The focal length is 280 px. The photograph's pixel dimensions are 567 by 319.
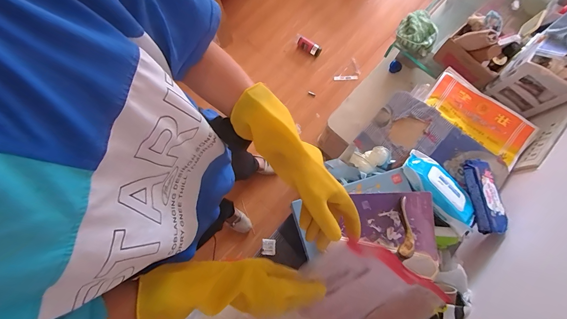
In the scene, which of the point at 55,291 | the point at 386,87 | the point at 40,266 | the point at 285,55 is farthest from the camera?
the point at 285,55

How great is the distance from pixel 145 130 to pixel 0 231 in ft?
0.420

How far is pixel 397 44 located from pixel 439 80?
280 millimetres

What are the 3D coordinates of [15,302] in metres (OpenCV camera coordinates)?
(-0.205, 0.110, 0.211)

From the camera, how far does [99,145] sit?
9.11 inches

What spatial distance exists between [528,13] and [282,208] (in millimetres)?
1422

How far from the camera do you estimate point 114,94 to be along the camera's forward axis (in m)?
0.229

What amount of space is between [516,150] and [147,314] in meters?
0.911

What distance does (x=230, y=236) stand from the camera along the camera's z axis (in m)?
1.242

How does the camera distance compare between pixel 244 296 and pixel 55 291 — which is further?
pixel 244 296

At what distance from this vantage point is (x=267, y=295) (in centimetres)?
39.6

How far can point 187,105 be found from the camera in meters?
0.311

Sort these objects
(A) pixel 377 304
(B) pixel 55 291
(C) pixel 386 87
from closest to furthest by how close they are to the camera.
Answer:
(B) pixel 55 291
(A) pixel 377 304
(C) pixel 386 87

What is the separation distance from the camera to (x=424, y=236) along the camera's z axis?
21.35 inches

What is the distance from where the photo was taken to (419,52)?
0.968 metres

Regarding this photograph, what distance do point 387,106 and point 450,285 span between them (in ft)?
1.356

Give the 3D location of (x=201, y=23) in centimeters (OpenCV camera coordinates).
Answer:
(-10.0, -16.7, 33.8)

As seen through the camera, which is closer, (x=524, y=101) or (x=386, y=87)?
(x=524, y=101)

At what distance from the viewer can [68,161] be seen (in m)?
0.210

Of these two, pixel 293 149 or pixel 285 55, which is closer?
pixel 293 149

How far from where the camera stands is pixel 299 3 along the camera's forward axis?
160.9 cm

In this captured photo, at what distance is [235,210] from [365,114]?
2.375 ft

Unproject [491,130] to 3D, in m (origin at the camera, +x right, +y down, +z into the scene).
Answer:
(0.561, -0.079, 0.743)
